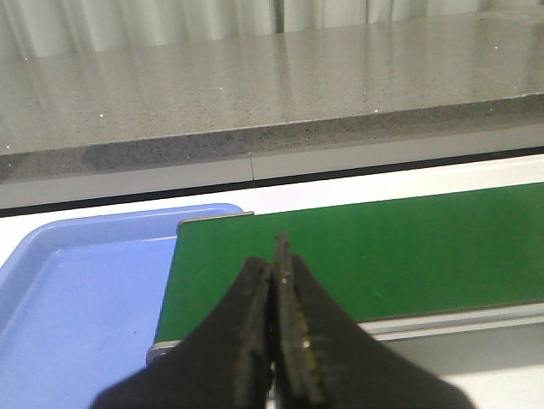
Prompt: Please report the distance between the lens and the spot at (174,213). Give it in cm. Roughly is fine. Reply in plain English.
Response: Along the camera's viewing axis, the spot at (174,213) is 52cm out.

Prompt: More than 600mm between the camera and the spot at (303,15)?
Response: Yep.

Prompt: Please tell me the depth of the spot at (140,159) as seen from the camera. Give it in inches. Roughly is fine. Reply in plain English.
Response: The z-distance from the camera to the spot at (140,159) is 23in.

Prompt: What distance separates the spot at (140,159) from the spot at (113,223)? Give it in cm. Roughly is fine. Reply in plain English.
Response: The segment joining the spot at (140,159) and the spot at (113,223) has a length of 11cm.

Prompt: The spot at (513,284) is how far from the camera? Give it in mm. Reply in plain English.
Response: The spot at (513,284) has a depth from the camera of 322mm.

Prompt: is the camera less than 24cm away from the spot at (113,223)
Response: Nope.

